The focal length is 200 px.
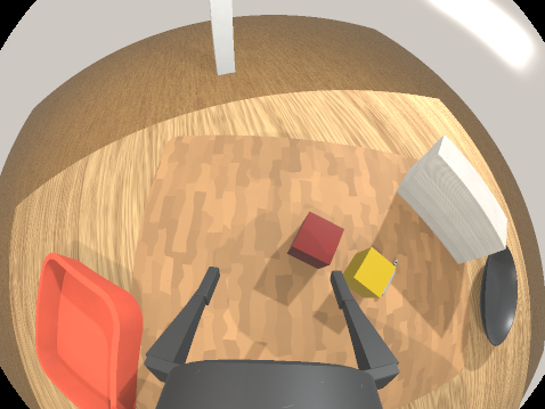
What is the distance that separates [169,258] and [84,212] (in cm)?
16.3

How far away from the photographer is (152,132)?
0.243 meters

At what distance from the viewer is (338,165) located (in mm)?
233

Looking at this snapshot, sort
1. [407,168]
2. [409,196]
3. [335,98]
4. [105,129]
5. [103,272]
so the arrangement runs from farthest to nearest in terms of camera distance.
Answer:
1. [105,129]
2. [335,98]
3. [407,168]
4. [409,196]
5. [103,272]

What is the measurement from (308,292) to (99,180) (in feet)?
1.014

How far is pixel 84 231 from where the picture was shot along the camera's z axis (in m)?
0.176

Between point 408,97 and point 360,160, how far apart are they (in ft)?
1.000

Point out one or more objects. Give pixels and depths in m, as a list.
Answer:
- block (455, 203): 0.155 m
- cube (316, 242): 0.157 m

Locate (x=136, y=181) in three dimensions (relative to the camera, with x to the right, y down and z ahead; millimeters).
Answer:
(-174, -30, 209)

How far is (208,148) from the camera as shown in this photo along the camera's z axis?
0.232 m

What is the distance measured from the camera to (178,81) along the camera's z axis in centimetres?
148.1

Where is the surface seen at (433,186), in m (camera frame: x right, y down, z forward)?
(0.184, -0.022, 0.171)

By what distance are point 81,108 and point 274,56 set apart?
2.414 meters

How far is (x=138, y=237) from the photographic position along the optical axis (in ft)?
0.591

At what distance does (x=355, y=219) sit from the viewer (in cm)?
20.5

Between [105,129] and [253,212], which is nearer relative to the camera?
[253,212]

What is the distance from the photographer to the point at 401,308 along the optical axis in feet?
0.540

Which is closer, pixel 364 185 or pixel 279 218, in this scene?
pixel 279 218
